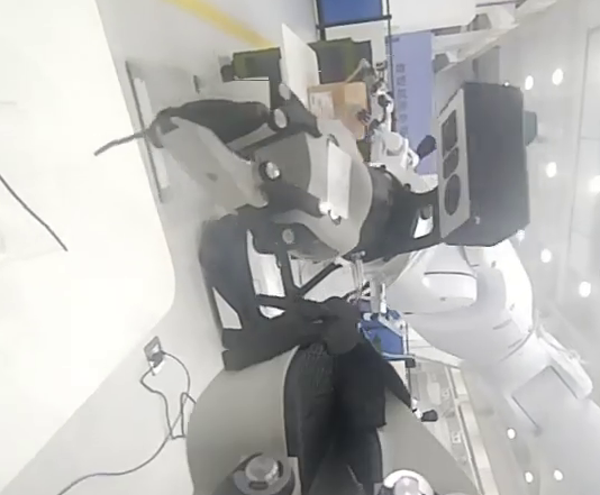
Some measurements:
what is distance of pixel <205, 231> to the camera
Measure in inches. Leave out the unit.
97.6
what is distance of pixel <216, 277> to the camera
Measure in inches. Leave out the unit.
93.2
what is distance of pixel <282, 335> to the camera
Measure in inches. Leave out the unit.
5.2
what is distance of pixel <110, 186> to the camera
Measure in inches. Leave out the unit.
21.5
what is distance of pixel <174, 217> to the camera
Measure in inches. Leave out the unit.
88.8
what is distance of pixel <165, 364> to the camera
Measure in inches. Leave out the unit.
75.0
